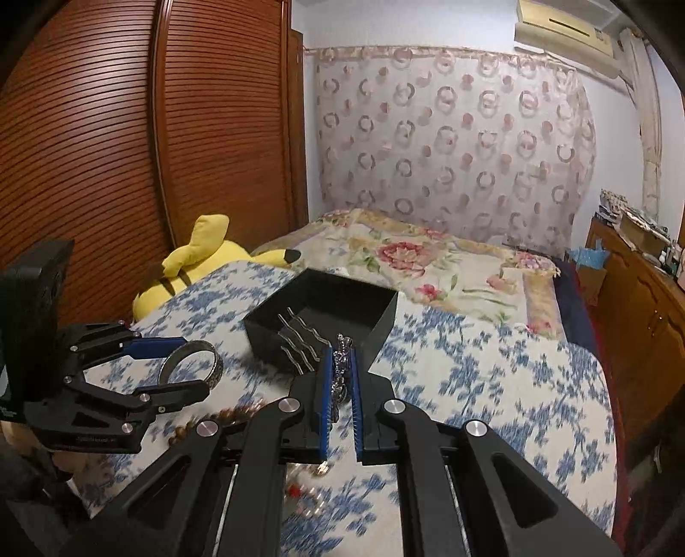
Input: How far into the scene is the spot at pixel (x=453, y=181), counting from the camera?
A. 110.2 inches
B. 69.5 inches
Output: B
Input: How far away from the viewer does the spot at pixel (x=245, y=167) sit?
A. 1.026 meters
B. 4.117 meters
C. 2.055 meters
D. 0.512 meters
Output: A
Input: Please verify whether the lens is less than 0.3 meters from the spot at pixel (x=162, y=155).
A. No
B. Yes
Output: A
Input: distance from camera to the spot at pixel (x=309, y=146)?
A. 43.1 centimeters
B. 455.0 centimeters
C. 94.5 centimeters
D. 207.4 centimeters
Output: D
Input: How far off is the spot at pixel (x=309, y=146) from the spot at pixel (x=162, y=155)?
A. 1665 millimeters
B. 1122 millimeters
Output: A
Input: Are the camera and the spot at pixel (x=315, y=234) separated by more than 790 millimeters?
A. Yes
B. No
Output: A
